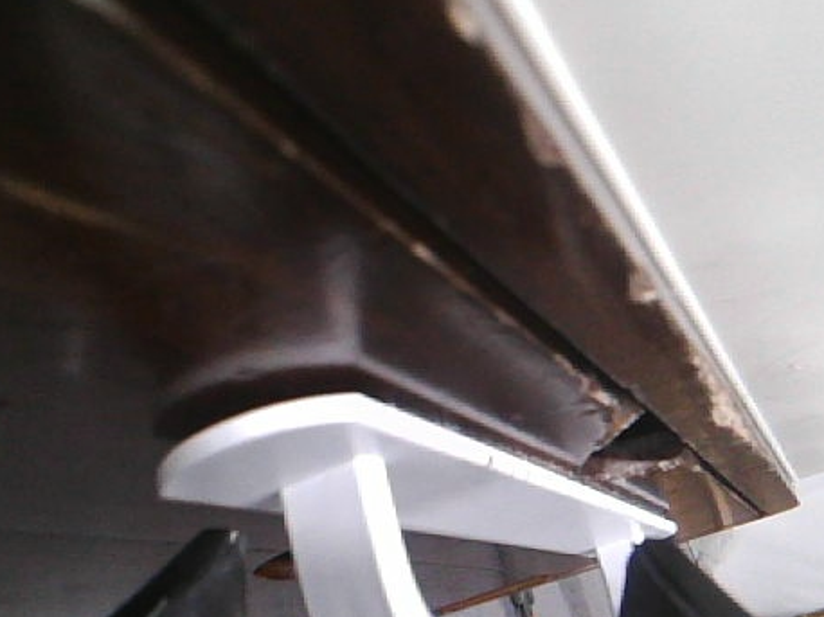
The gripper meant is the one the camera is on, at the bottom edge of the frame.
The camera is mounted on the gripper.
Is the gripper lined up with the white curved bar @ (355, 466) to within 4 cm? Yes.
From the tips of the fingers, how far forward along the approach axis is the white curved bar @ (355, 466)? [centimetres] About 0.9 cm.
